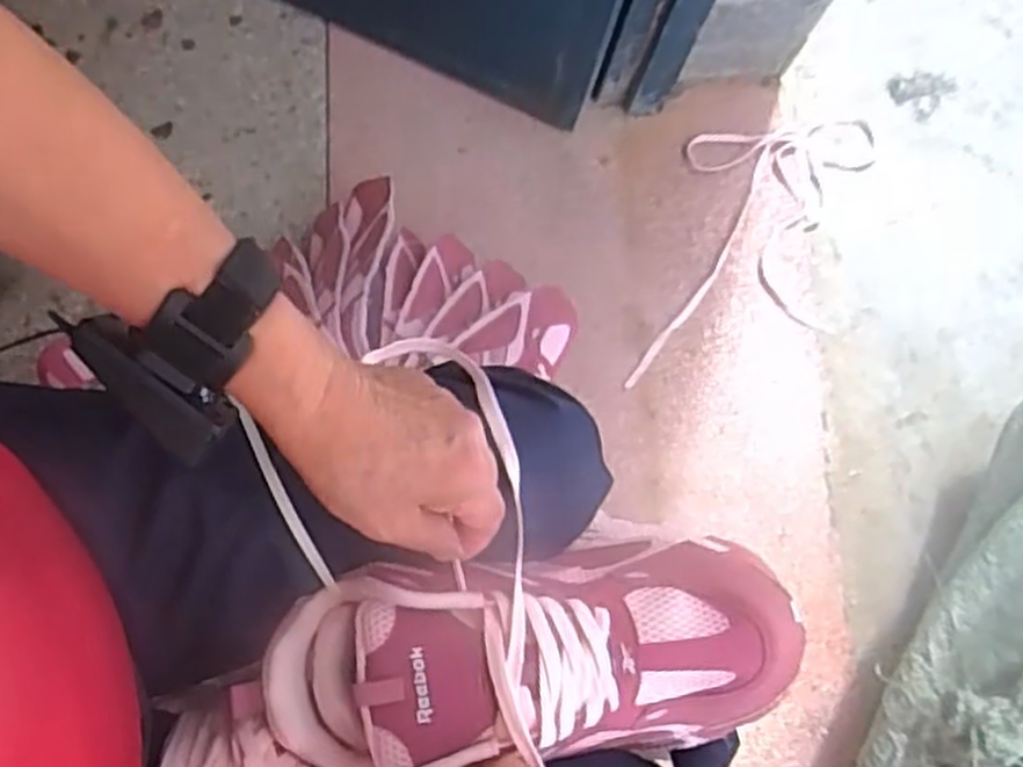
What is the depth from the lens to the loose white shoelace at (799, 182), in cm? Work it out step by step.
Edges: (866, 122), (624, 387)
Actual size across the view ≈ 37.2 cm
Size in pixels = √((866 − 624)² + (387 − 122)²) = 359 px
Focal length ≈ 920 px
Depth = focal length × actual size ÷ size in pixels = 920 × 37.2 ÷ 359 = 95.3 cm
